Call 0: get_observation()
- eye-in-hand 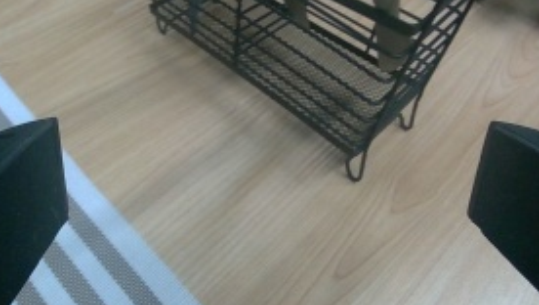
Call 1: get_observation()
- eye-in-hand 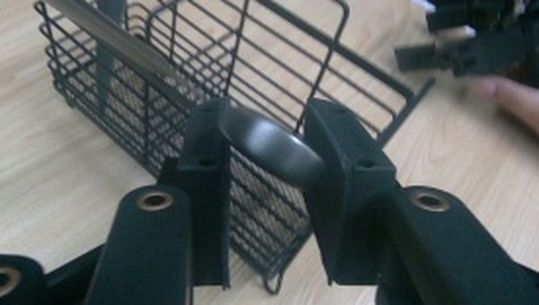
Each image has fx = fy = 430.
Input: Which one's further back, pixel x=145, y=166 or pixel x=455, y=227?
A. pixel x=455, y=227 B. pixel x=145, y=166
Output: B
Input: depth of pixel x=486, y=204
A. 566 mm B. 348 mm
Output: B
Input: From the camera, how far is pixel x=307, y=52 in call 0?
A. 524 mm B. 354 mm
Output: B
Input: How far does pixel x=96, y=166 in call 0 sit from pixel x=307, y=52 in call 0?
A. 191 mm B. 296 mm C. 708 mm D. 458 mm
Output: A
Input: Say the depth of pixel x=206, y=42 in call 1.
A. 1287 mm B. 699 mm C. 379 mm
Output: C
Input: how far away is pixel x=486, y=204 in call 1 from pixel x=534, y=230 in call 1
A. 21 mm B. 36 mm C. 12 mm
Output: B
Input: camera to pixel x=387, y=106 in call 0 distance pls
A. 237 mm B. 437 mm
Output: A
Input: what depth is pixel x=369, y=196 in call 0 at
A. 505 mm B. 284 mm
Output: B
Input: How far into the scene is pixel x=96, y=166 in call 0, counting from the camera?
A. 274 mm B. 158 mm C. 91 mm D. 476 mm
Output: A
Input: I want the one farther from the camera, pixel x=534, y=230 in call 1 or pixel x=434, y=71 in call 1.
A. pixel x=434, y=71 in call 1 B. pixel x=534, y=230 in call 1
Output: A
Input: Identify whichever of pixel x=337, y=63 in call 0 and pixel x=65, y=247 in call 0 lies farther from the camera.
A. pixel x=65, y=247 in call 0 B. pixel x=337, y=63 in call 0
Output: B
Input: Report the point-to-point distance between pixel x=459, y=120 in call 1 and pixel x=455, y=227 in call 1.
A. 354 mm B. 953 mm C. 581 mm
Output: A
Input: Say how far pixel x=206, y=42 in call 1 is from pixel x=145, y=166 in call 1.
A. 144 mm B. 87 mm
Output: A
